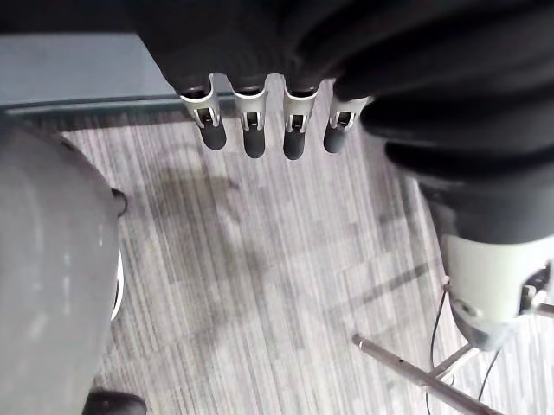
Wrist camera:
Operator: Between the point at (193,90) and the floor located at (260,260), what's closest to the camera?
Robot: The point at (193,90)
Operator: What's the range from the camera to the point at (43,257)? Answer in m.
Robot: About 0.135 m
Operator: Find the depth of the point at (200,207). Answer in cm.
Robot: About 58.6 cm
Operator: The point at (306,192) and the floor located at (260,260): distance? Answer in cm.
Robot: About 21.4 cm
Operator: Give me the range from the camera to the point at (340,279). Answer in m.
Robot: About 0.729 m
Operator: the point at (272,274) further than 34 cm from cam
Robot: Yes
